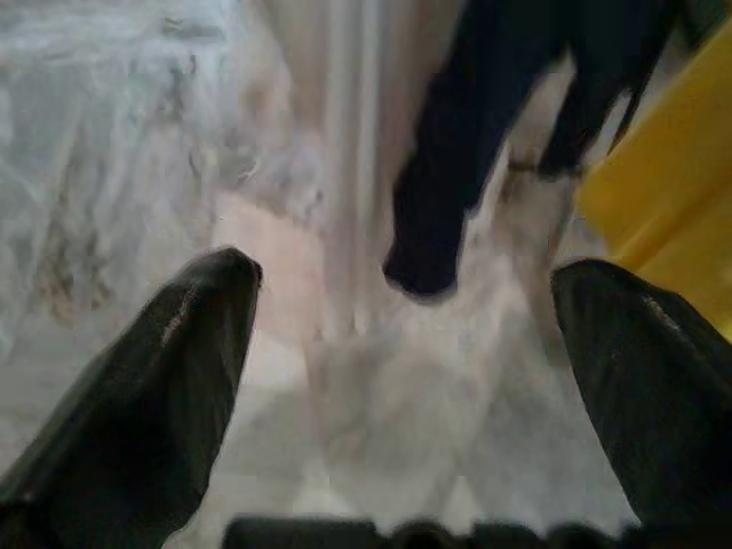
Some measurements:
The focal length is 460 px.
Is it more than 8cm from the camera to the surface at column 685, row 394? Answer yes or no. No.
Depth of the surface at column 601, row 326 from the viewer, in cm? Approximately 8.1cm.
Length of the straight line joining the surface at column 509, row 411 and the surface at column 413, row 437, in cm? It's about 15.7cm.
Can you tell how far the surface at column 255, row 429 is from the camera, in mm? The surface at column 255, row 429 sits about 683mm away.
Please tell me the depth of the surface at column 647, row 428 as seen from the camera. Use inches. The surface at column 647, row 428 sits about 2.8in away.
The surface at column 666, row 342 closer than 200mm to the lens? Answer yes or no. Yes.
